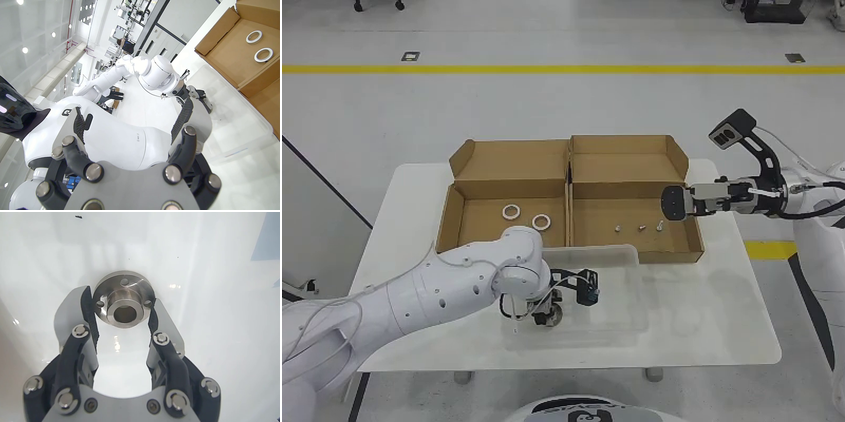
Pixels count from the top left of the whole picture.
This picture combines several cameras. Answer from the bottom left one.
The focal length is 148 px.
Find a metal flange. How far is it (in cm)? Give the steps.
Pixel: (123, 298)
Edges: (114, 326), (132, 272)
Size in the image = √((132 - 114)² + (326 - 272)²) = 57 px
True size ≈ 4.9 cm
Distance from the camera = focal length × true size / size in the image = 148 × 4.9 / 57 = 12.7 cm
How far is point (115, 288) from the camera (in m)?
0.121
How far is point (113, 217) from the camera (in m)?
0.101
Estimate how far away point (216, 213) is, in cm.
10.2
